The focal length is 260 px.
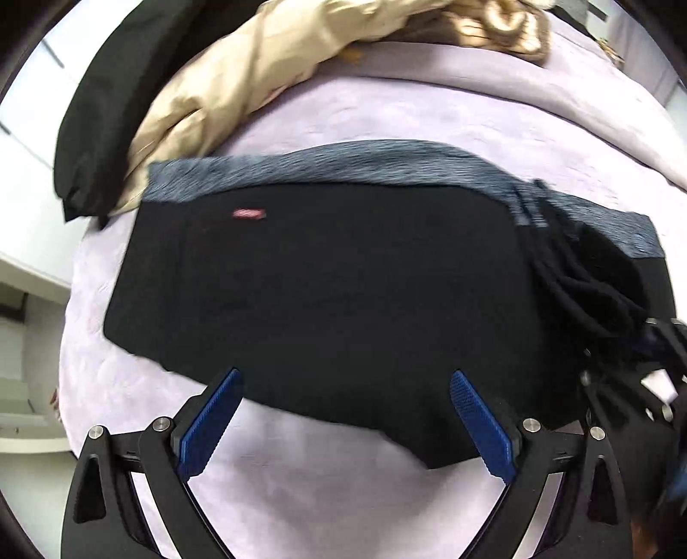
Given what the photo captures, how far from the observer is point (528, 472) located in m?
0.043

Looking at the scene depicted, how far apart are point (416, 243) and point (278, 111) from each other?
223 mm

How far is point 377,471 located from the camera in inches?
5.35

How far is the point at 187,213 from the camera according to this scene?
21.2 cm

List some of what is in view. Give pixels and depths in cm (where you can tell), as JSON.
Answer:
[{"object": "crumpled shiny beige garment", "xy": [241, 73], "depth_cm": 19.1}, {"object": "grey-blue heathered waistband", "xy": [343, 166], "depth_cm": 20.0}, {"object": "black garment", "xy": [103, 99]}, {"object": "lavender quilted bedspread", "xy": [387, 112], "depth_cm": 23.4}, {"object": "small red label", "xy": [248, 214], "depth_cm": 20.2}]

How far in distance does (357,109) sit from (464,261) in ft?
0.650

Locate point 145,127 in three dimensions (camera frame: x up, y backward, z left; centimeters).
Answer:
(18.6, -19.7, 22.7)

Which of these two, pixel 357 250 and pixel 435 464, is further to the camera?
pixel 357 250

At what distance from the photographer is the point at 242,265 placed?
0.190m

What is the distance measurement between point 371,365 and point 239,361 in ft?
0.293

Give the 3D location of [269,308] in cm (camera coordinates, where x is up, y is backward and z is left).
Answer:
(-1.3, -17.8, 5.0)

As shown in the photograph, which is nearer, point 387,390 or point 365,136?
point 387,390

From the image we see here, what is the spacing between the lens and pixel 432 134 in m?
0.222

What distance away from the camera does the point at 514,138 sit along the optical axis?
0.211 meters

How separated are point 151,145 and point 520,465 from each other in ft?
1.261

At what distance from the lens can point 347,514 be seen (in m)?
0.128

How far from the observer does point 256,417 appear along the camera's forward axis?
157mm
